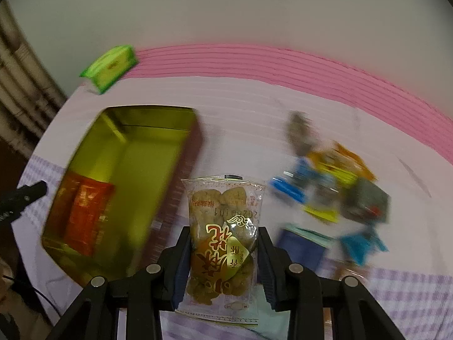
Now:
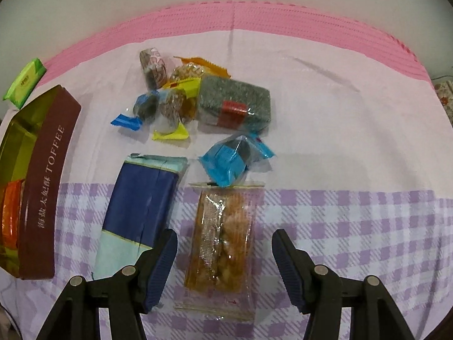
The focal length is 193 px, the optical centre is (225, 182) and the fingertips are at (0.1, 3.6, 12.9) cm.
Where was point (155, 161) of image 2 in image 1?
[315, 236]
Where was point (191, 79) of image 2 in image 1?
[349, 172]
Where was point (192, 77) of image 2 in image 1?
[349, 171]
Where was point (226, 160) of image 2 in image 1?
[364, 249]
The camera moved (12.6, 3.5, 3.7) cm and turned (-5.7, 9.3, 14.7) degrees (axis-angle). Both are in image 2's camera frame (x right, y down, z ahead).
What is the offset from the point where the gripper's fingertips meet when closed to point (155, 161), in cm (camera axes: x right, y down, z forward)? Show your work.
Match in image 1: (315, 236)
Lens distortion: too large to triangulate
Depth ≈ 15.6 cm
Right of the camera ≈ -6.0 cm
Down from the camera ≈ -1.8 cm
Offset = (right, down, depth) - fingertips = (-6.0, -1.8, 15.6) - (0.1, 3.6, 12.9) = (-6.1, -5.4, 2.7) cm
Between the fingers? no
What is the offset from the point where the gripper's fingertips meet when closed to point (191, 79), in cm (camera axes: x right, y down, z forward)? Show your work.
Match in image 1: (349, 172)
Lens distortion: too large to triangulate
Depth ≈ 16.2 cm
Right of the camera ≈ -3.2 cm
Down from the camera ≈ -9.7 cm
Offset = (right, down, depth) - fingertips = (-3.2, -9.7, 16.2) - (0.1, 3.6, 12.9) = (-3.3, -13.3, 3.3) cm
Between the fingers? no
